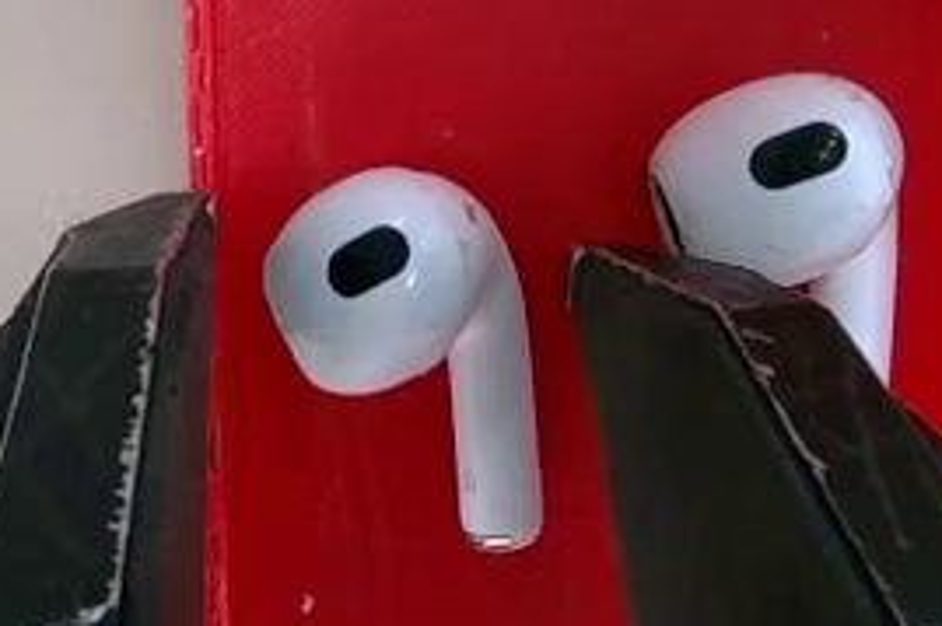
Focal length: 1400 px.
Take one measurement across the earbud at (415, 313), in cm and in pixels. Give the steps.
Actual size: about 2.4 cm
Opposite edges: (306, 204), (534, 432)
Size in pixels = sqrt((534 - 306)^2 + (432 - 204)^2) = 322 px
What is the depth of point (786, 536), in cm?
6.7
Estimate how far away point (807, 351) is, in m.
0.075
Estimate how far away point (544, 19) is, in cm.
10.4
